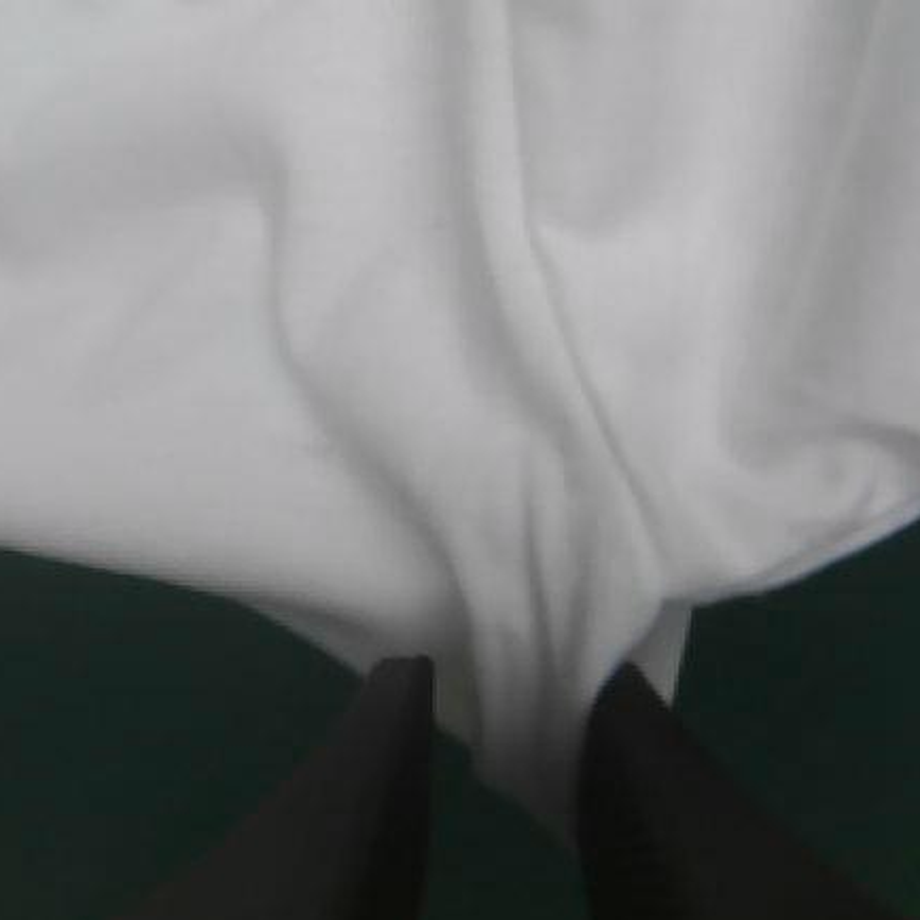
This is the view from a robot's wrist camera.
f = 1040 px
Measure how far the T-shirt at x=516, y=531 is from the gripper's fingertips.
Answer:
0.9 in
